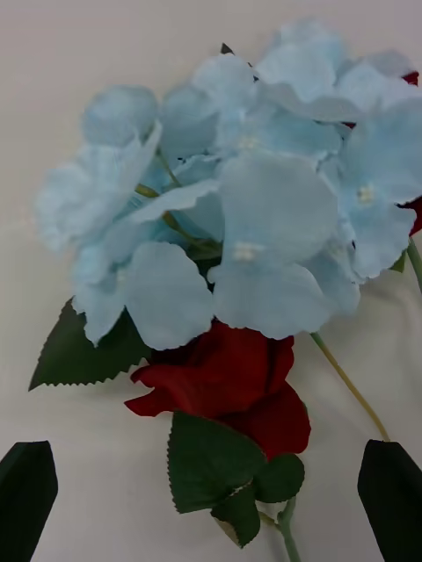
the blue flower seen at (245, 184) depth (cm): 9.9
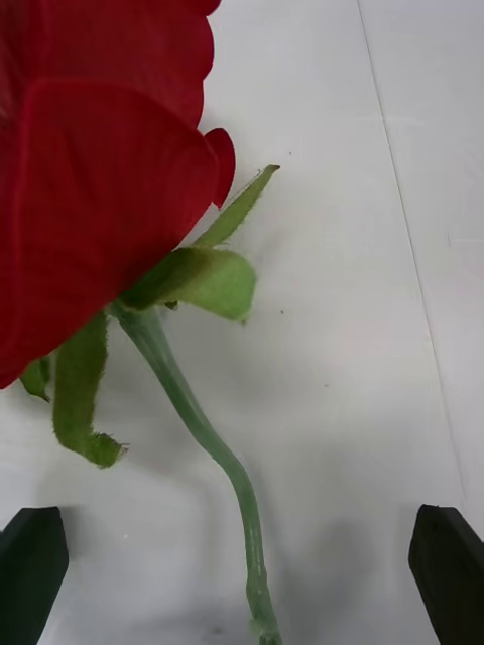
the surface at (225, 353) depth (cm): 11.2
